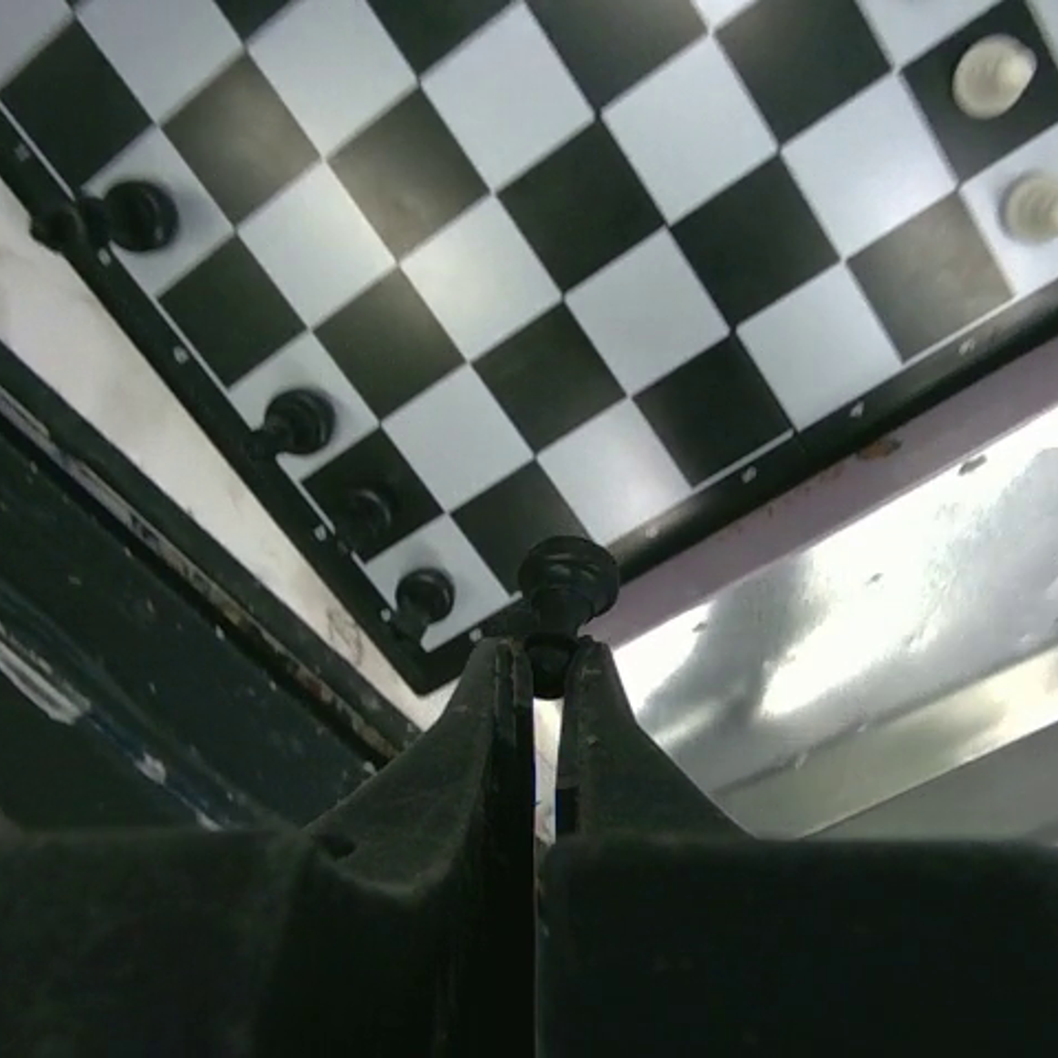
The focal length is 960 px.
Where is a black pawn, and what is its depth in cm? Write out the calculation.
Location: (424, 589)
Endpoints: (393, 623), (447, 578)
Apparent size = sqrt((447 - 393)**2 + (623 - 578)**2) = 70 px
True size ~ 2.2 cm
Distance = focal length * true size / apparent size = 960 * 2.2 / 70 = 30.2 cm
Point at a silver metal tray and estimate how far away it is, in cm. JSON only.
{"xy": [1021, 651], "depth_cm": 28.8}
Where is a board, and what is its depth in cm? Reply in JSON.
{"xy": [600, 232], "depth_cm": 24.3}
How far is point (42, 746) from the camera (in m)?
0.339
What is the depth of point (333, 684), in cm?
32.2
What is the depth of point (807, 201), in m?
0.236
